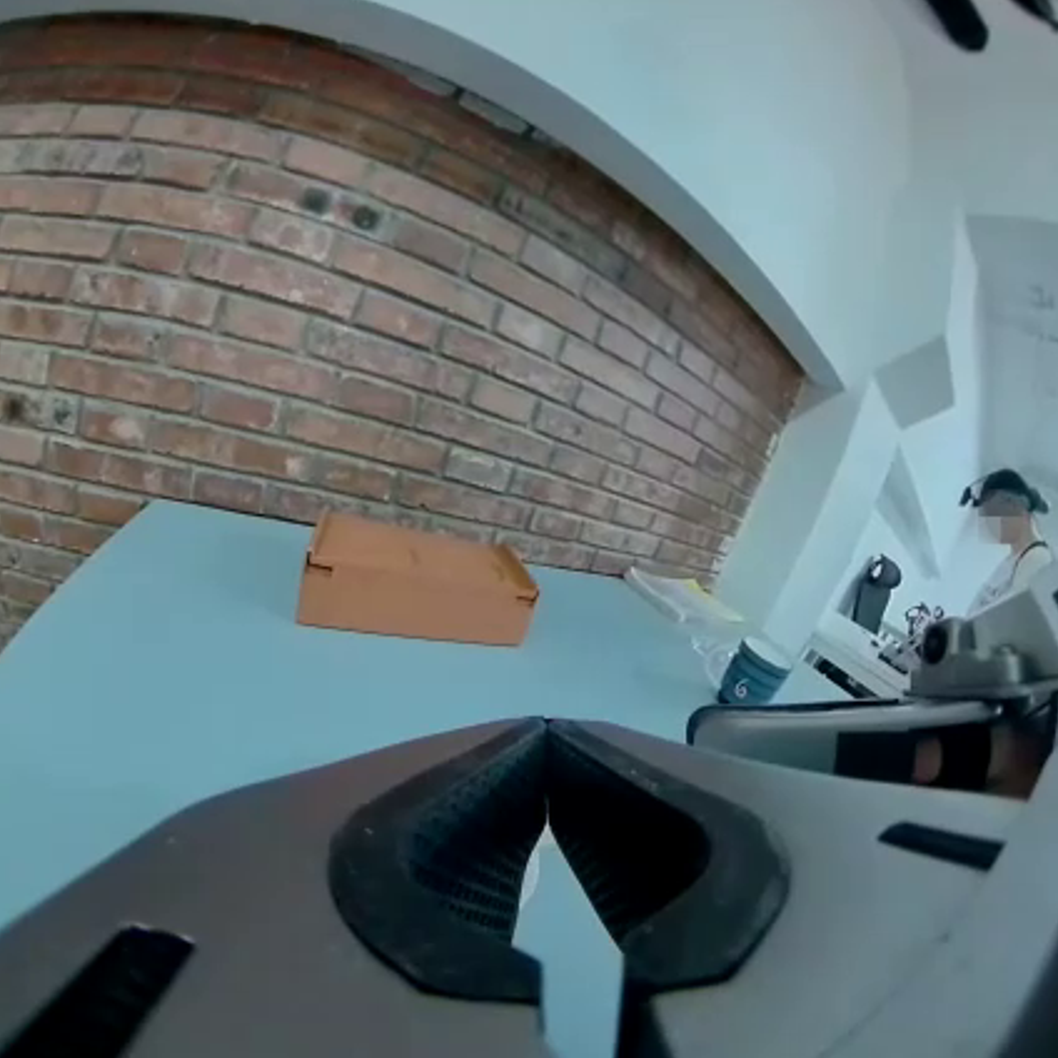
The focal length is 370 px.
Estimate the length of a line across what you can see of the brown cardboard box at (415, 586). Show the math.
Physical size ≈ 23.2 cm
Opposite edges: (305, 565), (533, 609)
Apparent size = √((533 - 305)² + (609 - 565)²) = 232 px
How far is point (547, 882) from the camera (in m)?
0.184
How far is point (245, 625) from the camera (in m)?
0.285
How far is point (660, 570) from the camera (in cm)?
88.4
